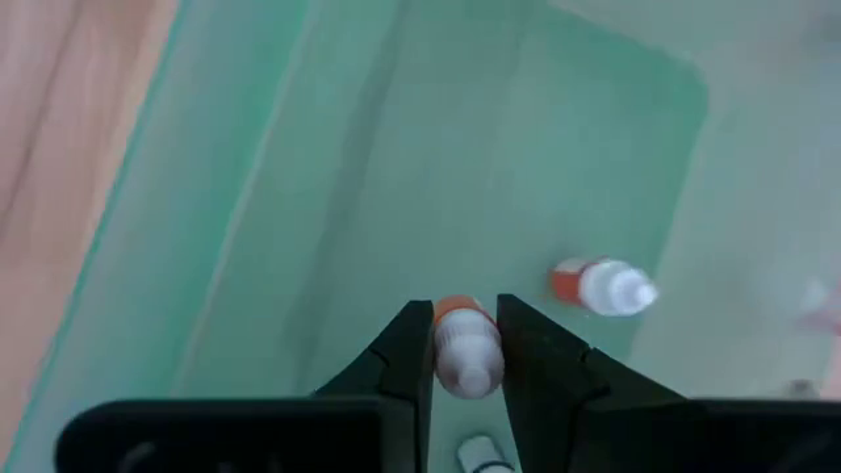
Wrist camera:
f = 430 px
Q: How wide should I open the fingers to get around the small bottle at (597, 284)? Reply in plain English.
A: 1.8 centimetres or so.
Q: I'd like the distance from the camera to the small bottle at (597, 284). Reply in plain English.
A: Somewhere near 14.0 centimetres.
